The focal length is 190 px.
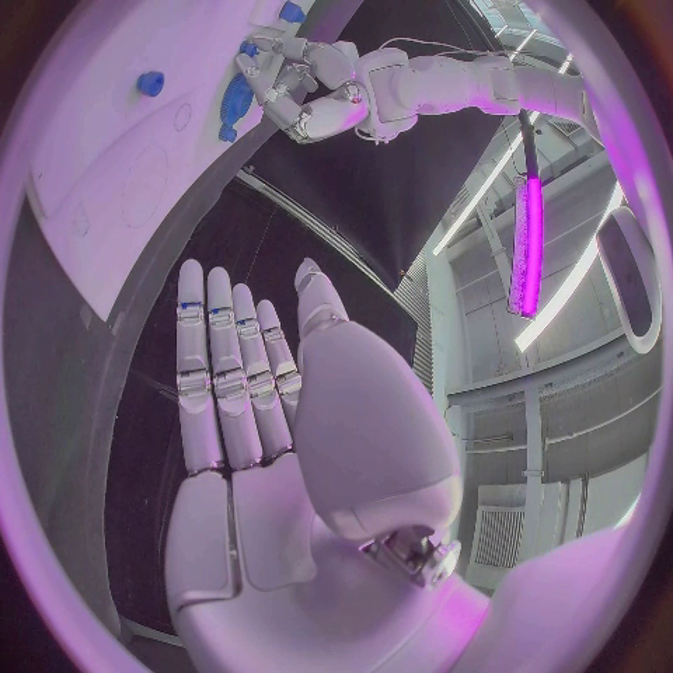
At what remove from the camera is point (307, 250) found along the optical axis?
980 millimetres

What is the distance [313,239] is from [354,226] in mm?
264

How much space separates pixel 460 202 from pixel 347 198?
2.659m

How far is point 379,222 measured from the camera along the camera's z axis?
103.1 cm

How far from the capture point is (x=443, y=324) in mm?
2072

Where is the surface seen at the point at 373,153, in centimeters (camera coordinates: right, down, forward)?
(22.7, -75.7, 78.5)

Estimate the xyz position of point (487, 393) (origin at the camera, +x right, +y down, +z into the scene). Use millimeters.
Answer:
(1750, 507, 1629)

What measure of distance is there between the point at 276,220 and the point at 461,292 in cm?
286.7

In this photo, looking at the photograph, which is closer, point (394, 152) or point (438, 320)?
point (394, 152)

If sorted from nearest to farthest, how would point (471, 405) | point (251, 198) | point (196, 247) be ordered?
1. point (196, 247)
2. point (251, 198)
3. point (471, 405)

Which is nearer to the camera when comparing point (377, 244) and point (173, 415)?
point (173, 415)

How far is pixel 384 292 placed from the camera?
4.024 ft

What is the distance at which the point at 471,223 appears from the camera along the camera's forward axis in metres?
2.284

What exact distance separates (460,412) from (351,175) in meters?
2.375

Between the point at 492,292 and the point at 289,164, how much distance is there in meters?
2.822

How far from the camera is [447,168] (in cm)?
76.9

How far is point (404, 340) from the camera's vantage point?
124.1cm

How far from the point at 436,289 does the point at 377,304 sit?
148.6 centimetres

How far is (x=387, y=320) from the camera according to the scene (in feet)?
3.903

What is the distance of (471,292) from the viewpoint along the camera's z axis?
7.795 ft

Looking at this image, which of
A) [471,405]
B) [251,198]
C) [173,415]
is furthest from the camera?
[471,405]

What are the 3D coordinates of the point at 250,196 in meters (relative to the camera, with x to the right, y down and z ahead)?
(-0.429, -0.605, 0.863)

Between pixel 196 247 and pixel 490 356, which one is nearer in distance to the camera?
pixel 196 247
